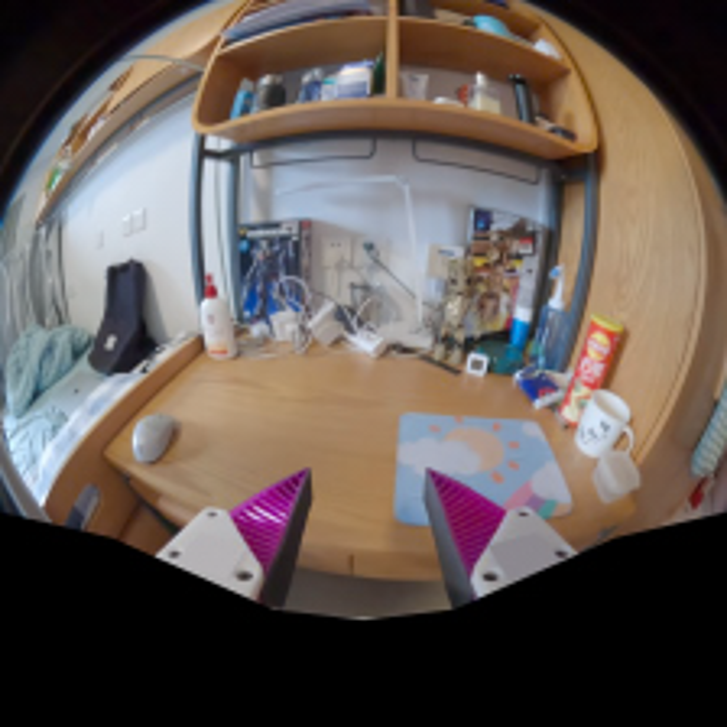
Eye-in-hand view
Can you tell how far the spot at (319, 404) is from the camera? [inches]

Roughly 19.2 in

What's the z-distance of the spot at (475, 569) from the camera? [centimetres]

Roughly 6.6 cm

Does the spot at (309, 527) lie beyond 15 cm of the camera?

Yes

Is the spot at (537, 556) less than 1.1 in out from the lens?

No

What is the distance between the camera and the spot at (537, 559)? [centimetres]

Roughly 6.1 cm

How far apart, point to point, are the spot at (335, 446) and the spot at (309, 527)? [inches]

Roughly 5.5 in

